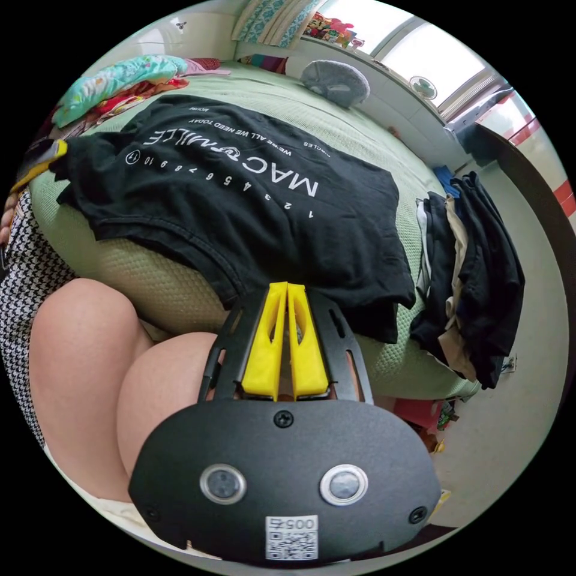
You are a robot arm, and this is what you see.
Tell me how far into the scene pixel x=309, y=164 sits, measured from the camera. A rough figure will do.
22cm
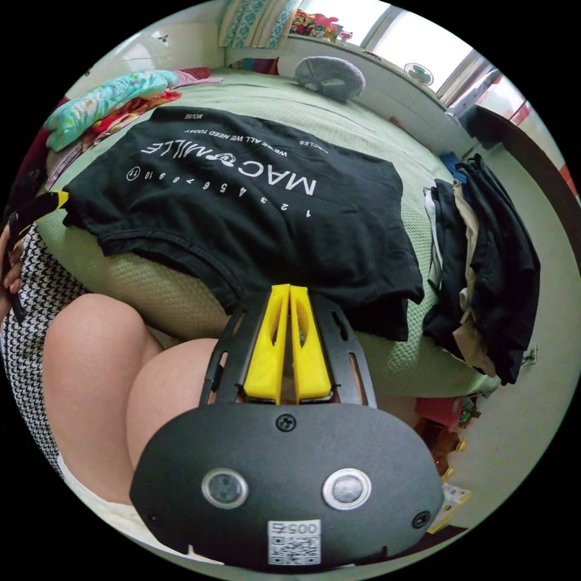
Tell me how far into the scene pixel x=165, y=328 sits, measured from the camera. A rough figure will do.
17cm
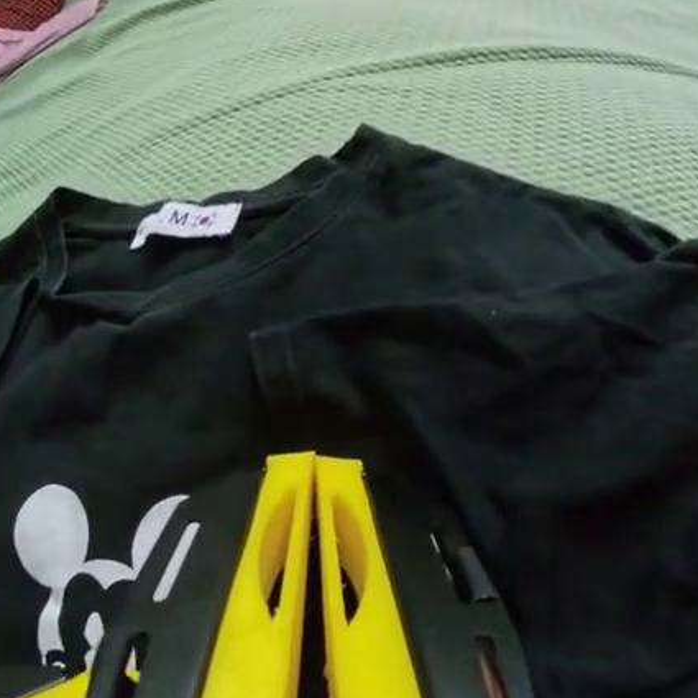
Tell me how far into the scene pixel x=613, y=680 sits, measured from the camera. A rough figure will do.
11cm
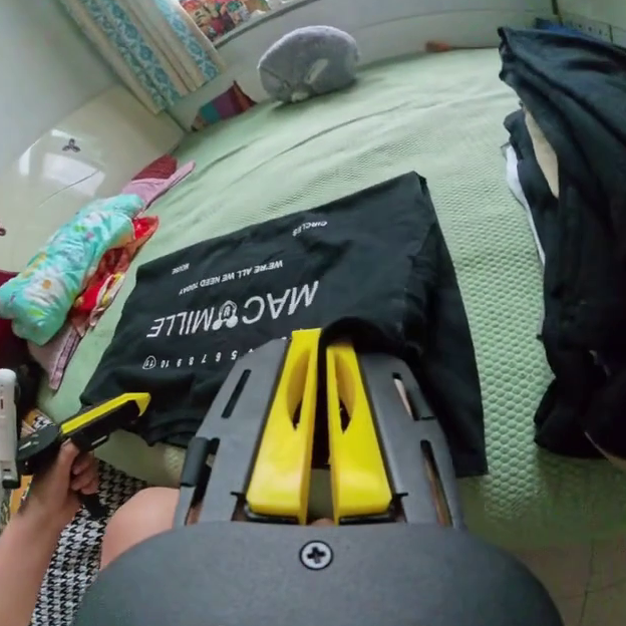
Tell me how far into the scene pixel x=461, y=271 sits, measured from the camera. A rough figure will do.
25cm
